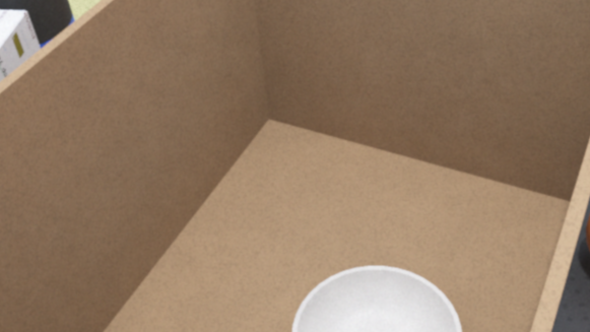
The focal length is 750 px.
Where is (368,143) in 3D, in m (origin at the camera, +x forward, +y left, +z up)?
(0.672, -0.065, 0.020)

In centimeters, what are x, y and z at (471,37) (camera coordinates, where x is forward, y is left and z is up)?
(55.0, -13.0, 9.5)

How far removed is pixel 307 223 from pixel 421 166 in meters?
0.118

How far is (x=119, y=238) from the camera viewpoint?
0.537 meters

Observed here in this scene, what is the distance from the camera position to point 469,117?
1.967 feet

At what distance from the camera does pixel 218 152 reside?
638 mm

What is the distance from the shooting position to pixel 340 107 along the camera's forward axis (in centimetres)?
65.8

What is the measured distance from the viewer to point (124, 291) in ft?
1.842

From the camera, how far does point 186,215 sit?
0.616 m

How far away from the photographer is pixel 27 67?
41.6 cm

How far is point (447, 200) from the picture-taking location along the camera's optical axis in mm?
619

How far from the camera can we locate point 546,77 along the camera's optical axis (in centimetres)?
54.3

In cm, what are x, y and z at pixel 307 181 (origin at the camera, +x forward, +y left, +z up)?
(64.7, -1.1, -1.3)
